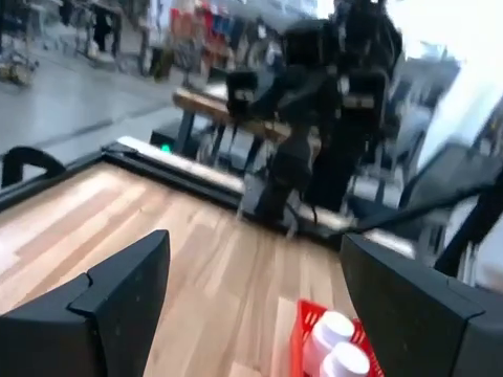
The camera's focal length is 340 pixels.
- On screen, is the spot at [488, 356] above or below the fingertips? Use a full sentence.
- The spot at [488, 356] appears below the fingertips in the picture.
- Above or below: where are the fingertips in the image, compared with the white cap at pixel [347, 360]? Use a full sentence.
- In the image, the fingertips are above the white cap at pixel [347, 360].
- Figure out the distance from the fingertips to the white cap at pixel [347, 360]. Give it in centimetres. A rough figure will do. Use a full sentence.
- The white cap at pixel [347, 360] sits 28cm from the gripper's fingertips.
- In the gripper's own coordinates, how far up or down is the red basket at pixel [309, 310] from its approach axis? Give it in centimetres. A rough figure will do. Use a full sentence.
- In the gripper frame, the vertical correction needed to align with the red basket at pixel [309, 310] is 22cm down.
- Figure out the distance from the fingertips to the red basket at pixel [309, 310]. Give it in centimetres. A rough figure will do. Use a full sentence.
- The red basket at pixel [309, 310] sits 34cm from the gripper's fingertips.
